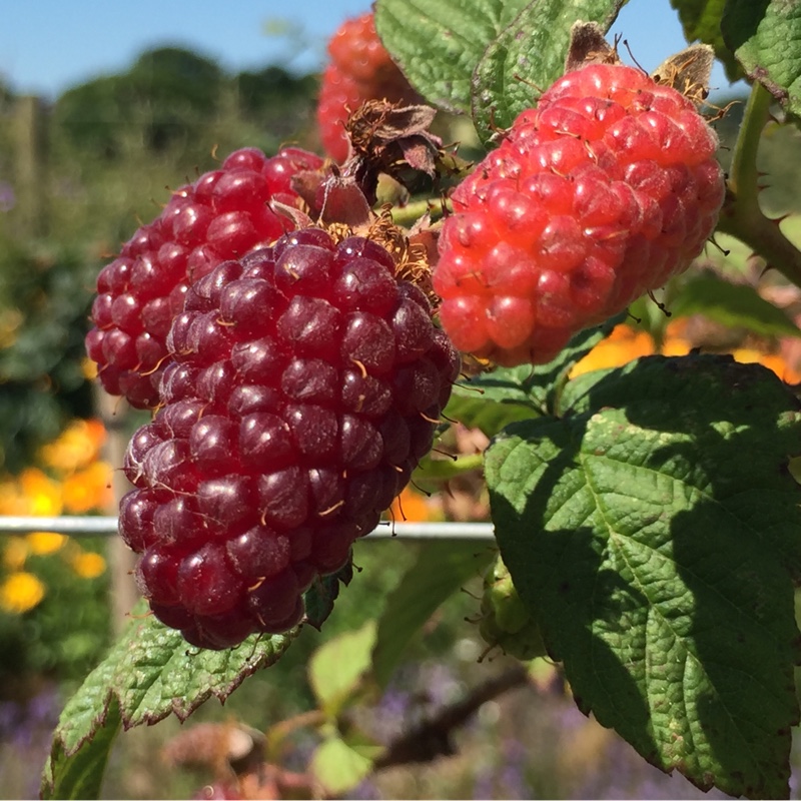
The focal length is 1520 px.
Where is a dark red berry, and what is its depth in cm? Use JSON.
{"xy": [184, 261], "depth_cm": 15.4}
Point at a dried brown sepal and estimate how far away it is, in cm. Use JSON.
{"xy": [390, 143], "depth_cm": 15.2}
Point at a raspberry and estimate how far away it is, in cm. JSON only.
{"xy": [279, 432], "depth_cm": 12.9}
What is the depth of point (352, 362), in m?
0.132
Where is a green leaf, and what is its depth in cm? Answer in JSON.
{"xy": [521, 385], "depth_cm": 18.2}
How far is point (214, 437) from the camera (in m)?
0.129
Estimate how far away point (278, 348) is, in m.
0.132
